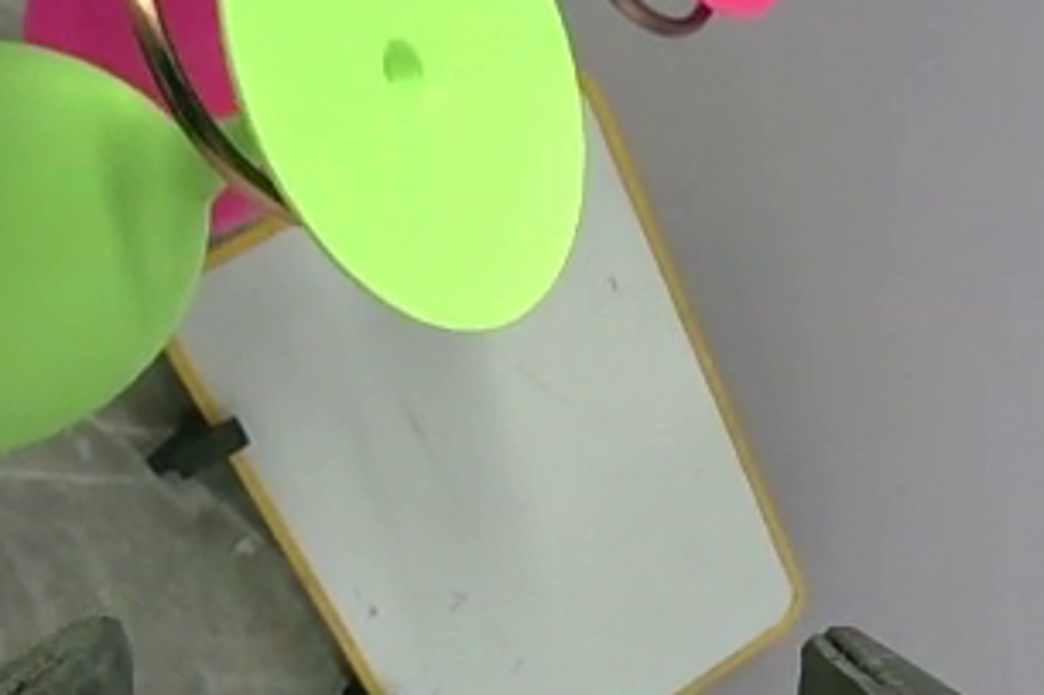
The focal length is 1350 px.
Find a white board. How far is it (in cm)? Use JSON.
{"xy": [528, 528], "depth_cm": 61.0}
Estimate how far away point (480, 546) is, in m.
0.603
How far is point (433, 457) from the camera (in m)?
0.584
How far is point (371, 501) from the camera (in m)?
0.578
